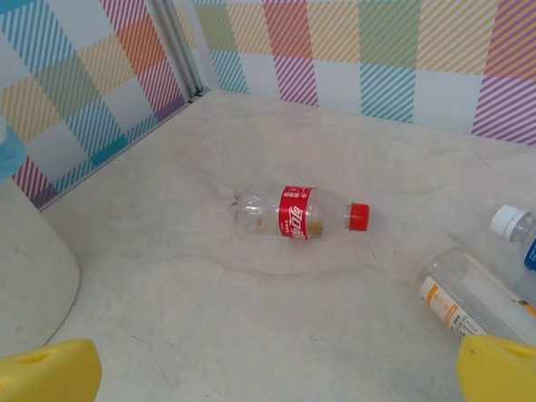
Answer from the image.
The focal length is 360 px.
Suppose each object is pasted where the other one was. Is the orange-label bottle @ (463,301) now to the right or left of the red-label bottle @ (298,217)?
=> Left
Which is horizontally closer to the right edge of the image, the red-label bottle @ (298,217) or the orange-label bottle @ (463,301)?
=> The orange-label bottle
